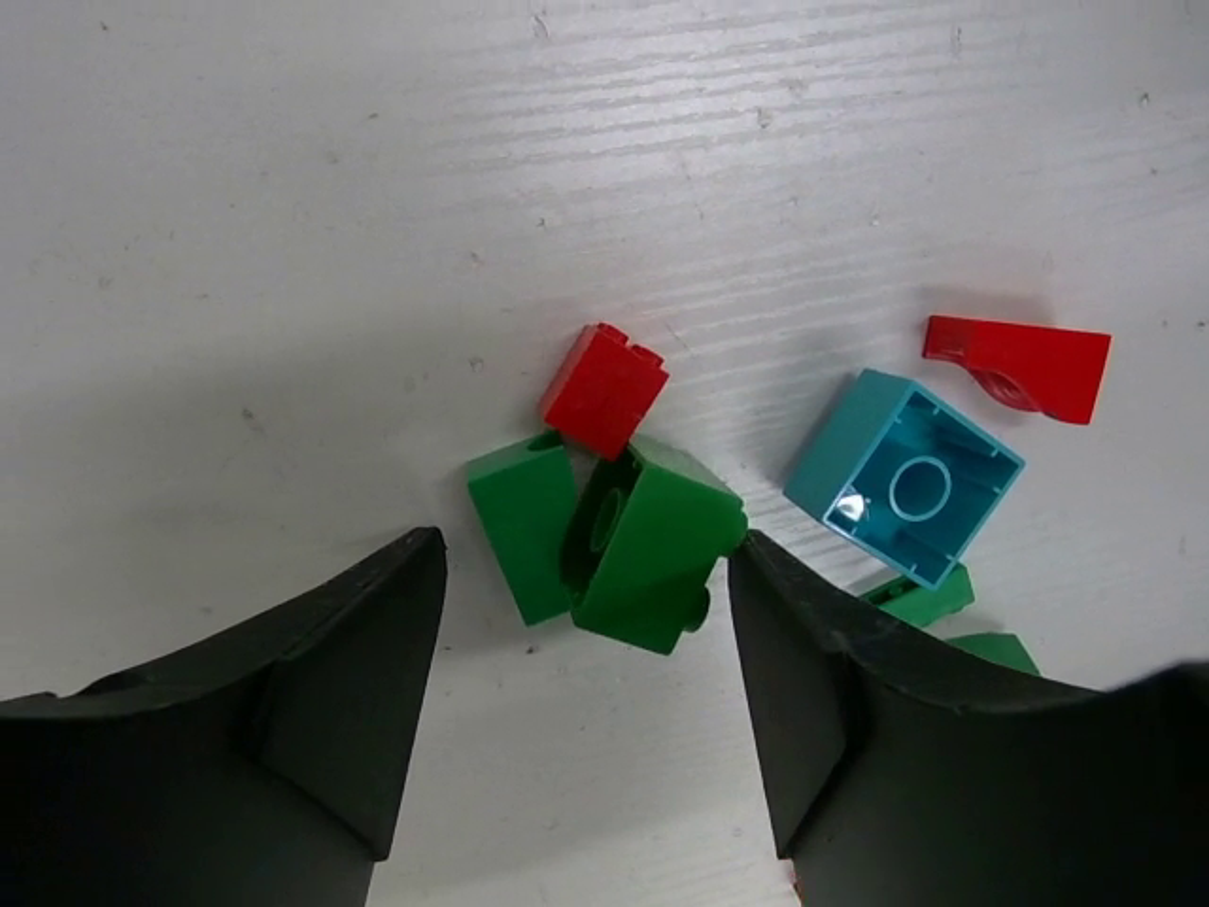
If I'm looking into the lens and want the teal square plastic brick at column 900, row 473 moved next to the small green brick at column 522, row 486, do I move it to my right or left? right
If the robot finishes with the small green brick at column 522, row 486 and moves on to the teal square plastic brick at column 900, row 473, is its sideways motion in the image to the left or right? right
